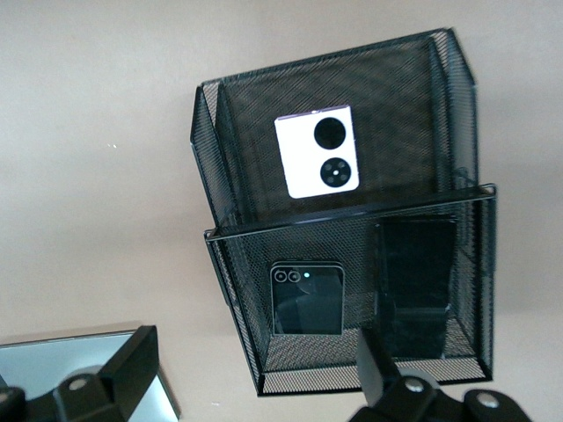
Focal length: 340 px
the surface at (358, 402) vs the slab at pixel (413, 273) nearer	the slab at pixel (413, 273)
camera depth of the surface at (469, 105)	281 millimetres
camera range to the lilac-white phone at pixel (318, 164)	351 millimetres
